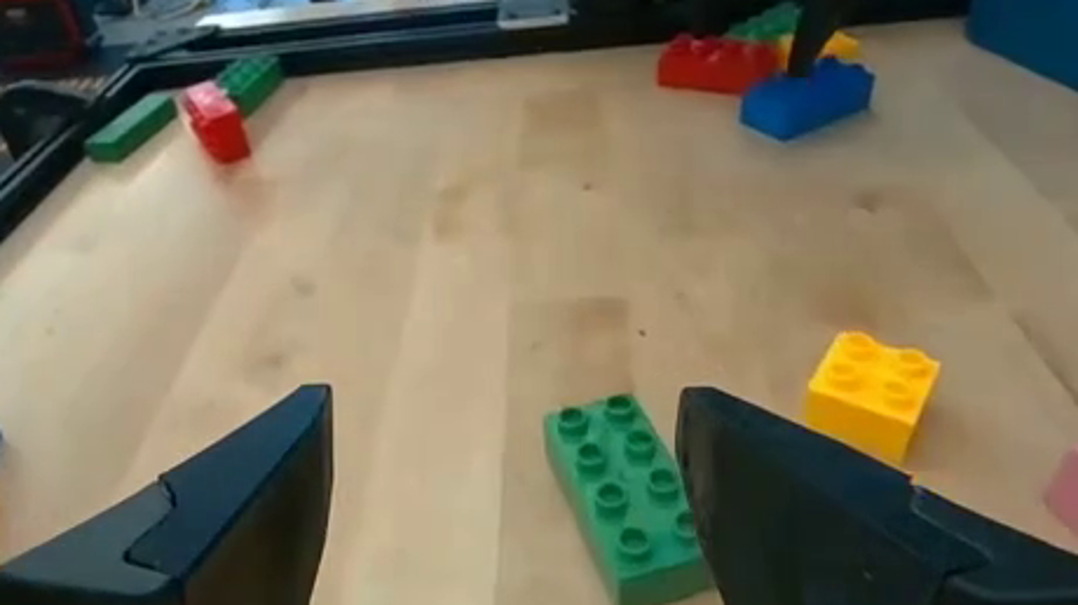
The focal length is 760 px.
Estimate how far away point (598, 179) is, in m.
0.401
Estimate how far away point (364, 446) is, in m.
0.277
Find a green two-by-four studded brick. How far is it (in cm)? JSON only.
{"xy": [624, 502], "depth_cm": 21.6}
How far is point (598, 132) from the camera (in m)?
0.441
